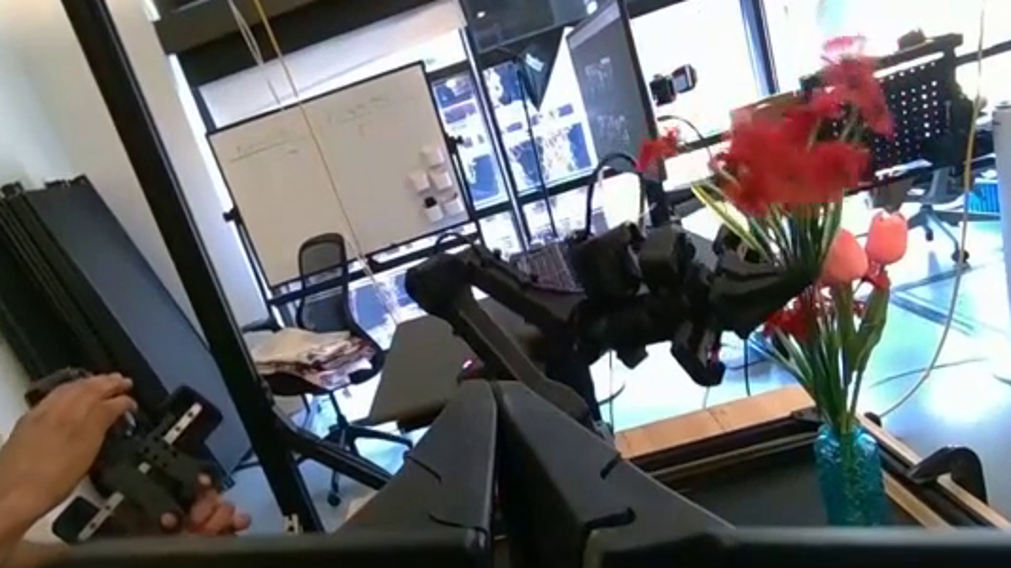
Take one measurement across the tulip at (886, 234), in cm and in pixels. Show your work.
Real size ≈ 4.3 cm
Edges: (886, 214), (886, 264)
Size in pixels = 264 - 214 = 50 px
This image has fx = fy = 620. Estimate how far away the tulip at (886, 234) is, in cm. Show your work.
Distance from the camera = focal length · real size / size in pixels = 620 · 4.3 / 50 = 53.3 cm
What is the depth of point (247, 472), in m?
3.30
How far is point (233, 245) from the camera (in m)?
3.38
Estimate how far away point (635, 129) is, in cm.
117.0
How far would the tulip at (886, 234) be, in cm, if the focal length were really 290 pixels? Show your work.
Distance from the camera = focal length · real size / size in pixels = 290 · 4.3 / 50 = 24.9 cm
